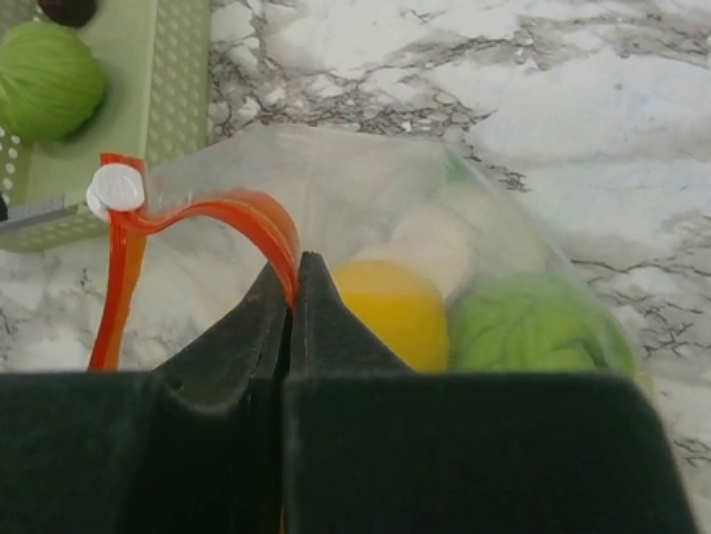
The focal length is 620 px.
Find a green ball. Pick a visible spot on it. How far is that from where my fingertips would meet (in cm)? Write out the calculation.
Where the fingertips would meet: at (298, 267), depth ~ 14.9 cm
Green ball: at (46, 82), depth ~ 48.2 cm
Ahead = object depth - fingertip depth = 48.2 - 14.9 = 33.3 cm
Right of the fingertips ~ -21.3 cm
Down from the fingertips ~ -10.2 cm
Distance = sqrt(ahead**2 + right**2 + down**2) = sqrt(33.3**2 + (-21.3)**2 + (-10.2)**2) = 40.8 cm
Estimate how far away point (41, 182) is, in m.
0.54
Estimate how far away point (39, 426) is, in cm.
3.2
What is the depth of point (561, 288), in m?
0.33
